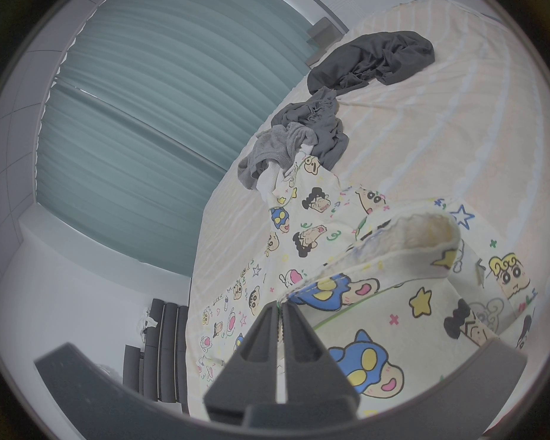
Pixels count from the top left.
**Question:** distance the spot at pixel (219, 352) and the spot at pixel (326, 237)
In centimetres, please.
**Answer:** 36.3 centimetres

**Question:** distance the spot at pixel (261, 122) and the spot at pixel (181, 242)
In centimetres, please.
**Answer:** 161.9 centimetres

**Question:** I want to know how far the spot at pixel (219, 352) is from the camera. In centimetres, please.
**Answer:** 28.1 centimetres

